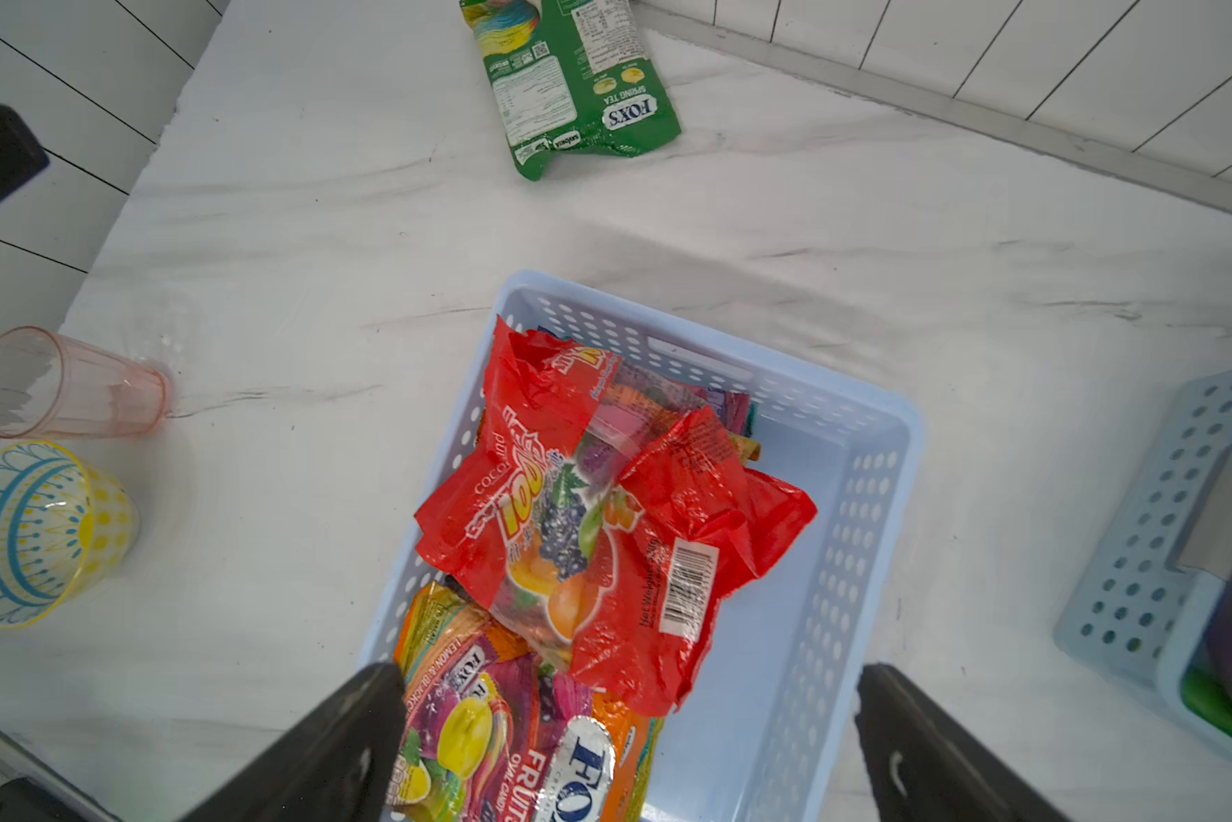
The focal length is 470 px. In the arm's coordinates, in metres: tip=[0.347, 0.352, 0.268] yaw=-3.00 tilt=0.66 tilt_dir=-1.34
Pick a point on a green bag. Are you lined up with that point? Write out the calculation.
Green bag: pixel (576, 85)
Spot straight below the gripper: (653, 587)
Gap right in the image ≈ -0.060 m
Gap up in the image ≈ 0.347 m
Image right, in the arm's axes = (cos(yaw), sin(yaw)) = (cos(-3.00), sin(-3.00)) = (-0.990, -0.141)
Image up, in the arm's axes = (-sin(yaw), cos(yaw)) = (0.141, -0.990)
Move = gap right · image right + gap up · image up = -0.060 · (-0.990, -0.141) + 0.347 · (0.141, -0.990) = (0.108, -0.335) m
Target = tip + move = (0.347, 0.352) + (0.108, -0.335) = (0.455, 0.017) m
Distance to move = √(0.108² + (-0.335)²) = 0.352 m
Lined up (within 0.02 m)? 0.352 ≥ 0.02, so no
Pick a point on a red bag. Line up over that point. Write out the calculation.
Red bag: pixel (586, 568)
Spot straight below the gripper: (653, 587)
Gap right in the image ≈ -0.031 m
Gap up in the image ≈ 0.010 m
Image right, in the arm's axes = (cos(yaw), sin(yaw)) = (cos(-3.00), sin(-3.00)) = (-0.990, -0.141)
Image up, in the arm's axes = (-sin(yaw), cos(yaw)) = (0.141, -0.990)
Move = gap right · image right + gap up · image up = -0.031 · (-0.990, -0.141) + 0.010 · (0.141, -0.990) = (0.032, -0.006) m
Target = tip + move = (0.347, 0.352) + (0.032, -0.006) = (0.379, 0.346) m
Distance to move = √(0.032² + (-0.006)²) = 0.033 m
Lined up before the move (within 0.02 m)? 0.033 ≥ 0.02, so no
